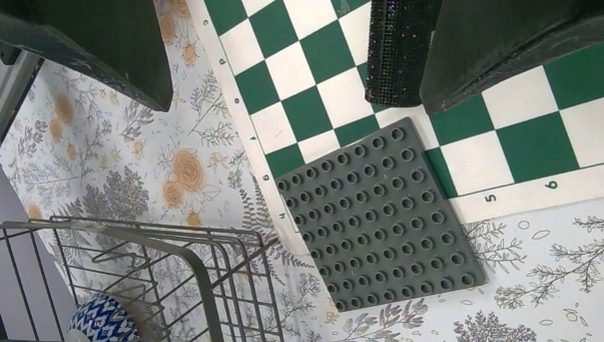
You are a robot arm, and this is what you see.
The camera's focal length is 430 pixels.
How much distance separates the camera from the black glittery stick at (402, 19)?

25.3 centimeters

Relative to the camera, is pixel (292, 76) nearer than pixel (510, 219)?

no

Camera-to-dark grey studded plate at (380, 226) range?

33.0 centimeters

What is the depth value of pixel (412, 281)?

32.8 centimeters

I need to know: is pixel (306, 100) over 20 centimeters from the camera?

yes

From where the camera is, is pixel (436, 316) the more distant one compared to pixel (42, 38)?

yes

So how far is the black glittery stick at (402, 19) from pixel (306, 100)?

11.2 centimeters

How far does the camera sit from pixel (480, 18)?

10.3 centimeters

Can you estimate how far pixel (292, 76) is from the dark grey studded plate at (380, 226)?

13.6 centimeters

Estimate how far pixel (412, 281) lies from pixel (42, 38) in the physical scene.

30.1 centimeters

